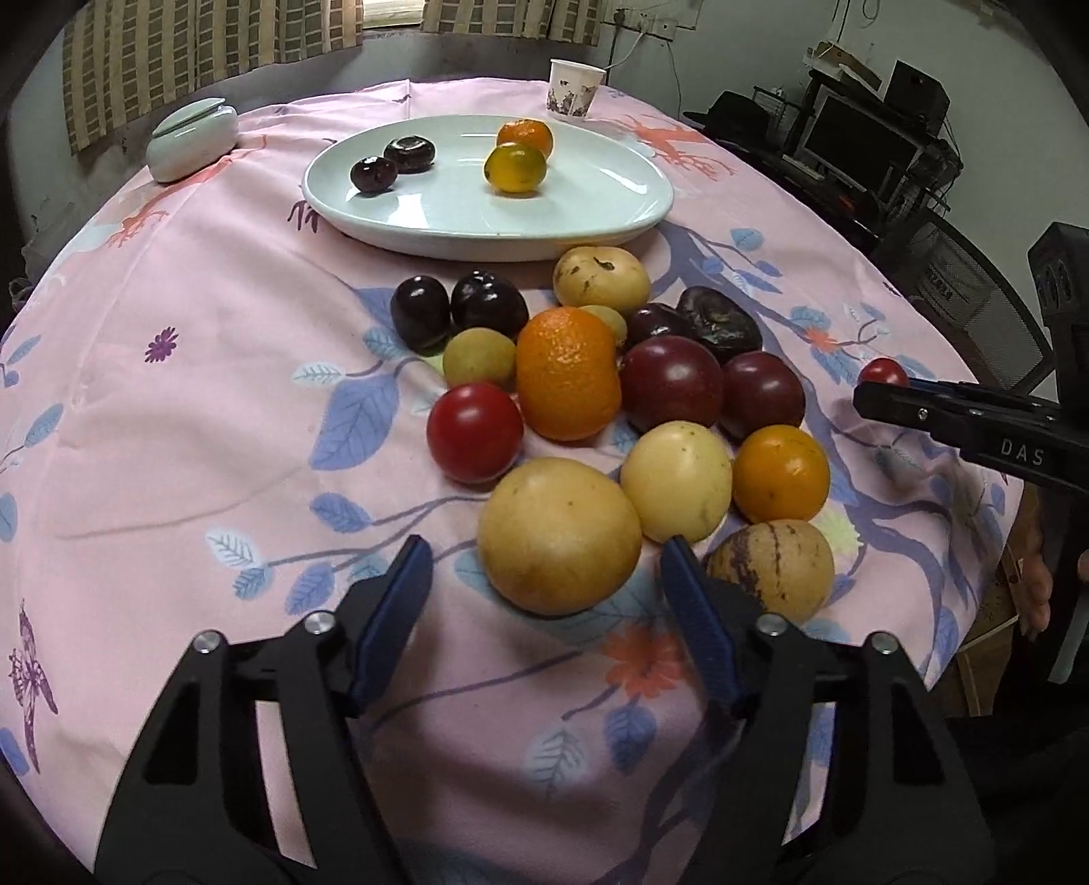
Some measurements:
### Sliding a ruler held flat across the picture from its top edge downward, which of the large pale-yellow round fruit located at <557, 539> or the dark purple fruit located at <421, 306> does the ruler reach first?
The dark purple fruit

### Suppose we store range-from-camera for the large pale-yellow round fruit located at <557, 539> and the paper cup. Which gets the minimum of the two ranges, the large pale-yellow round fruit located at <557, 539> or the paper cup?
The large pale-yellow round fruit

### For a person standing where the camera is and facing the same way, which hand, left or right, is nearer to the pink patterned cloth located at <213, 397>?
Left

